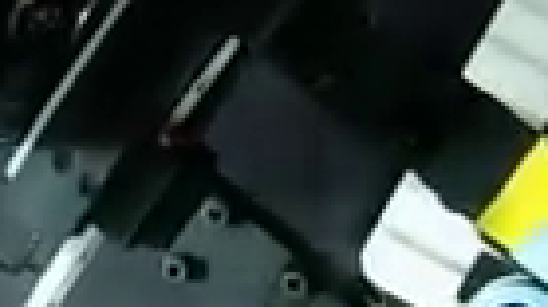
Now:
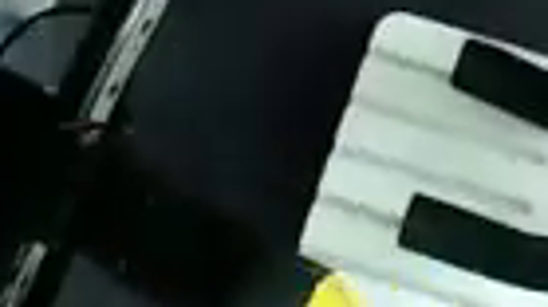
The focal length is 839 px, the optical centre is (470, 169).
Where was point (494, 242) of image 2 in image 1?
out of view
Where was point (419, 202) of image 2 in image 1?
out of view
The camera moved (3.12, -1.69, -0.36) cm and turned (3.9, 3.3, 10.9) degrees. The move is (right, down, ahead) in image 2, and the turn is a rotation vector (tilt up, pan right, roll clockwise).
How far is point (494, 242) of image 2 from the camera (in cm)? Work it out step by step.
Match in image 1: out of view, so can't triangulate
Estimated depth ≈ 29.5 cm
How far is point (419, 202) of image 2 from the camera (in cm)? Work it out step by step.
Match in image 1: out of view, so can't triangulate
Estimated depth ≈ 29.2 cm
